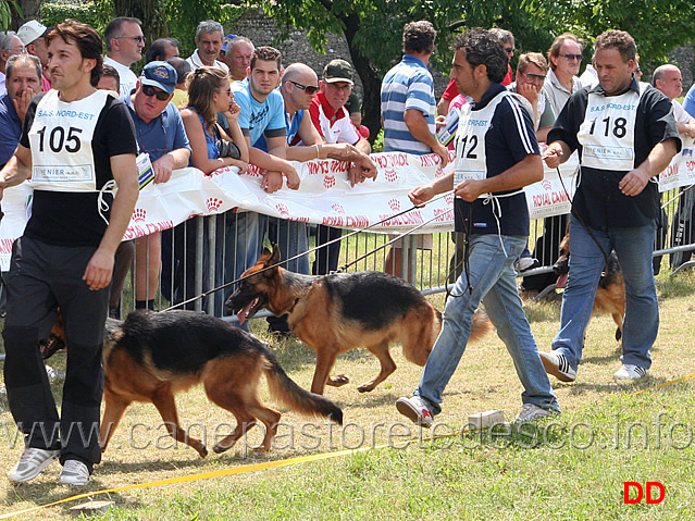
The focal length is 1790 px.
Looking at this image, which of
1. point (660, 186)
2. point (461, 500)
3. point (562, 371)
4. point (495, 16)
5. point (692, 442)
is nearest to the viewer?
point (461, 500)

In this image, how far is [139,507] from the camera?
826cm

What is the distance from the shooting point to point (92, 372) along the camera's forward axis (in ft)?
30.0

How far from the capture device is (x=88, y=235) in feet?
29.2

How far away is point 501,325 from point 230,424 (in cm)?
192

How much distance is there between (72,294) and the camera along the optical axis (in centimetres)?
894

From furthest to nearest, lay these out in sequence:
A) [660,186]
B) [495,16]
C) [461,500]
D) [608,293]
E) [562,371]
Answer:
1. [495,16]
2. [660,186]
3. [608,293]
4. [562,371]
5. [461,500]

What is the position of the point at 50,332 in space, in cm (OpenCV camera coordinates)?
(-153, 37, 923)

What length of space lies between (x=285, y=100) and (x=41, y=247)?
7.35 meters

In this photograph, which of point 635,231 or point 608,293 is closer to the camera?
point 635,231

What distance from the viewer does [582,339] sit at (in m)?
12.7

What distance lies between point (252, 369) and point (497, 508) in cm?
277

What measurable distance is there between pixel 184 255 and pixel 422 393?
4783 millimetres

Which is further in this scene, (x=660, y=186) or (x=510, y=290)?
(x=660, y=186)

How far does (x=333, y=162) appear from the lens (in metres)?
16.4

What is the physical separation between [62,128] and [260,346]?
2215 mm

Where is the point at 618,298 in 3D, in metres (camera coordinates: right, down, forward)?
(2.29, 0.32, 15.20)

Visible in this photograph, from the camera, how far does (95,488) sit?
356 inches

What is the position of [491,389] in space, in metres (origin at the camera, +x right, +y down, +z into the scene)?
(1.04, 0.94, 12.96)

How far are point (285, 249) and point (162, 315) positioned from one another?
5.68 meters

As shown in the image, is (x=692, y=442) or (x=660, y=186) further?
(x=660, y=186)

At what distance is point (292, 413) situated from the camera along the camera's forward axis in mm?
12007

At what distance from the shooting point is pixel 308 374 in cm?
1419
